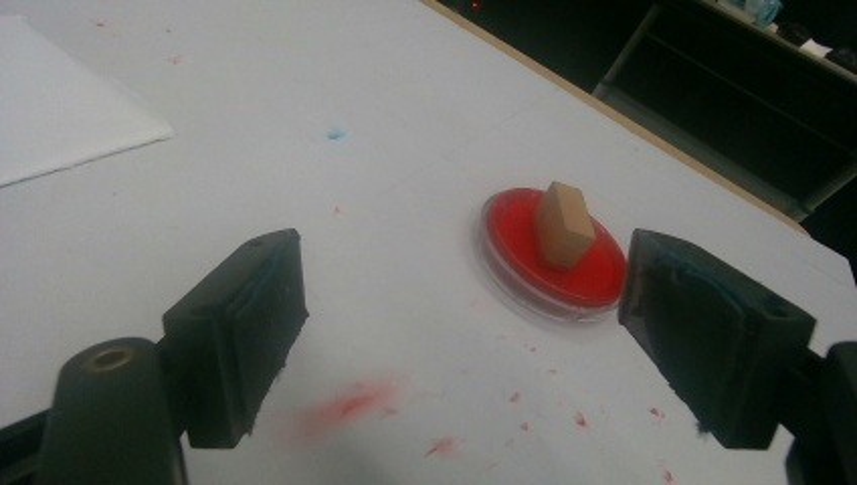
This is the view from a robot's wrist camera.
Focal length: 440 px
Input: Is the width of the small tan wooden block at (562, 225) above 1 cm? Answer in JSON.
Output: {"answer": true}
Input: Next: overall length of the small tan wooden block at (562, 225). Report lengths in centimetres. Answer in JSON.
Output: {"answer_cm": 4.1}
Input: depth of the small tan wooden block at (562, 225)
Report lengths in centimetres. Answer in JSON.
Output: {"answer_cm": 18.6}
